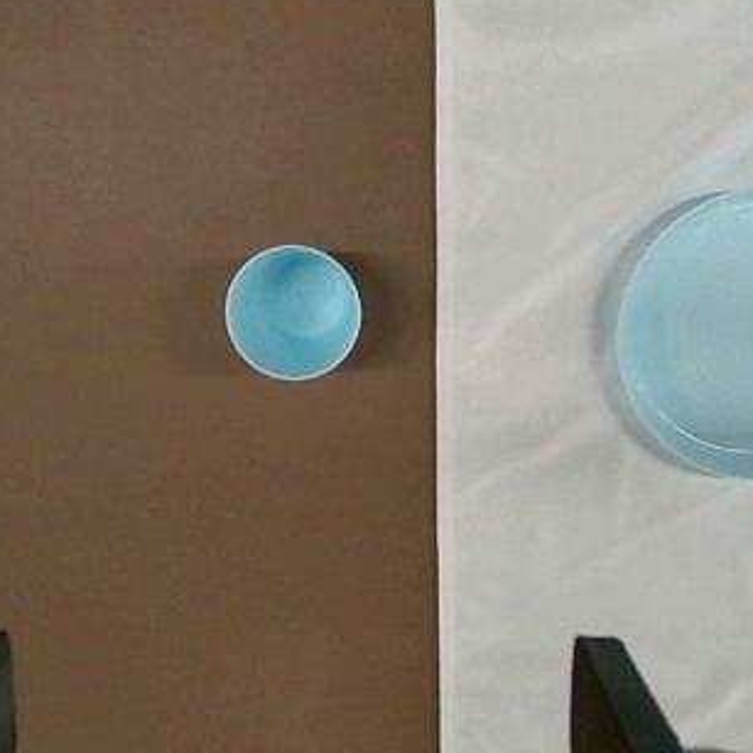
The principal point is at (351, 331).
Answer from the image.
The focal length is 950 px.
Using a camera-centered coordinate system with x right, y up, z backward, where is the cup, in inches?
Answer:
(-1.5, 0.5, -24.0)
